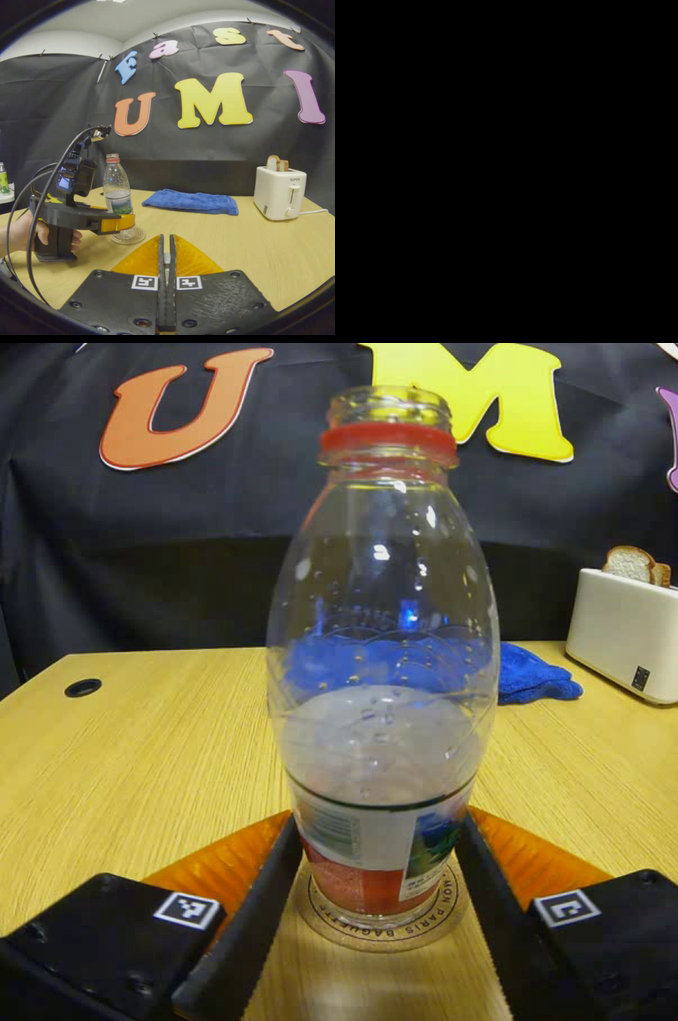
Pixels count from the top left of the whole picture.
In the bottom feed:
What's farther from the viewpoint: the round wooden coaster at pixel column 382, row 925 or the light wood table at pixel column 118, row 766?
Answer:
light wood table
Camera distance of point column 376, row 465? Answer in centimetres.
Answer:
7.2
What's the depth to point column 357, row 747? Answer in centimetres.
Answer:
8.3
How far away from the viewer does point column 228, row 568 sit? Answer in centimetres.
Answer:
47.3
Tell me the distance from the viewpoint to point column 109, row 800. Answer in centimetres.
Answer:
20.6
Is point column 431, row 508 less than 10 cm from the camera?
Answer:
yep
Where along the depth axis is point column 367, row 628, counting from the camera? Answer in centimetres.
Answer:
7.6
